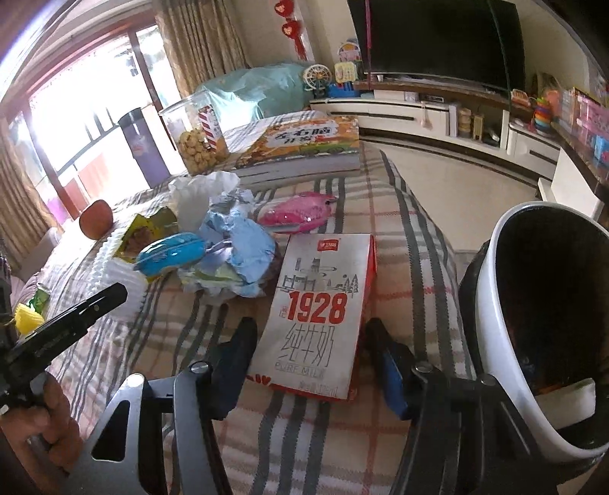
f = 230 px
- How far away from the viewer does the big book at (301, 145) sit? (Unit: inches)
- 11.0 in
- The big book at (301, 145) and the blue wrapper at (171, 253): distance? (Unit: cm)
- 23.3 cm
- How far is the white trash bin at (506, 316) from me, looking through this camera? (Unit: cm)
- 8.5 cm
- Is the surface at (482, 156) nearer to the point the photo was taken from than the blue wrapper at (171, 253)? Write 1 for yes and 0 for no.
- 0
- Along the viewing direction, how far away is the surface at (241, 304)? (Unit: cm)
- 15.9 cm
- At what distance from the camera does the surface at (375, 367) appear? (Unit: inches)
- 3.7 in
